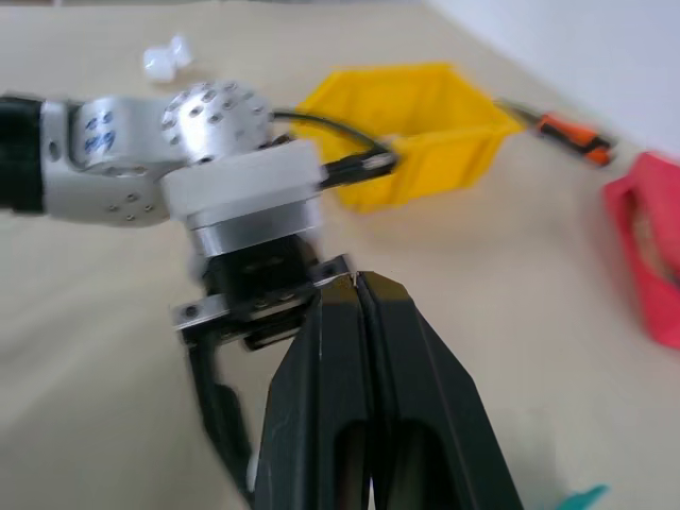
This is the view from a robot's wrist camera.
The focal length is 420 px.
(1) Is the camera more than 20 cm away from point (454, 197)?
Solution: yes
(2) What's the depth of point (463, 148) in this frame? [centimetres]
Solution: Approximately 37.0 cm.
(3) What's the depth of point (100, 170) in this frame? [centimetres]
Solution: It's 18.1 cm away.
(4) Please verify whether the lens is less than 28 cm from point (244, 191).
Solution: yes
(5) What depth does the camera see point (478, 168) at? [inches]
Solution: Point (478, 168) sits about 15.9 in away.
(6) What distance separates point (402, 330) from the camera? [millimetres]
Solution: It's about 69 mm away.
